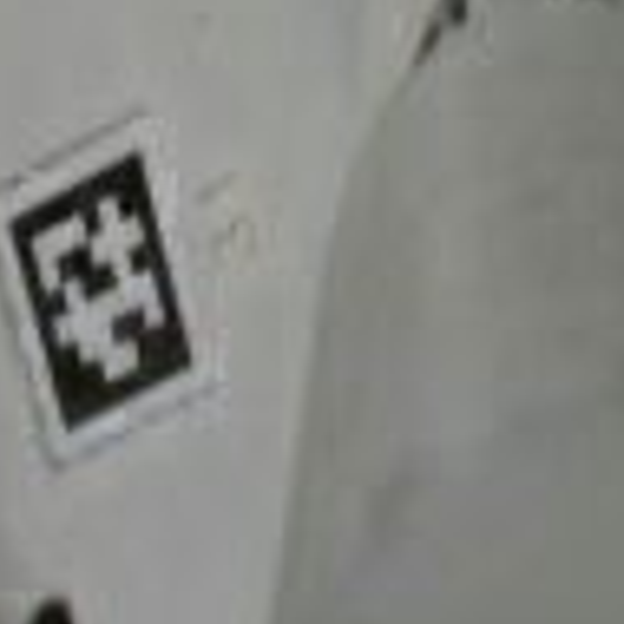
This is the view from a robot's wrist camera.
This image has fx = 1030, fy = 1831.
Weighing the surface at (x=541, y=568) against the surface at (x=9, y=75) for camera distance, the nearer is the surface at (x=541, y=568).
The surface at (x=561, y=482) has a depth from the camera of 4.6 centimetres.
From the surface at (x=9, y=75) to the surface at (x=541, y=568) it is 11.6 centimetres.
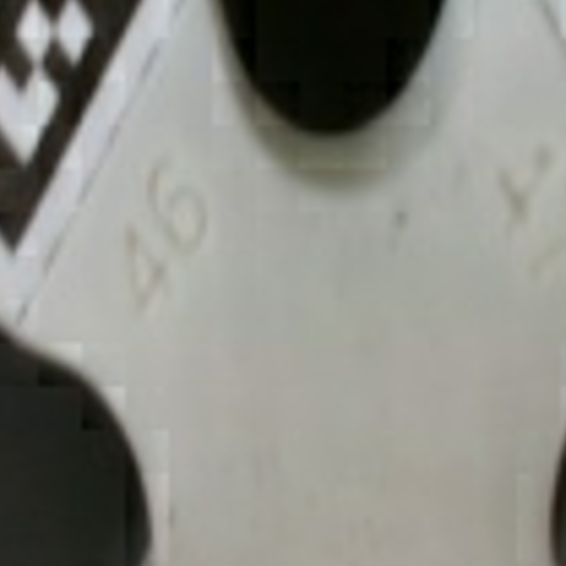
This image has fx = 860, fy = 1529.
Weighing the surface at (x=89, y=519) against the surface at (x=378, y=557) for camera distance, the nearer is the surface at (x=378, y=557).
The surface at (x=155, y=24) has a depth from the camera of 8.1 centimetres.
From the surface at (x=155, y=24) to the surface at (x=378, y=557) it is 4.0 centimetres.
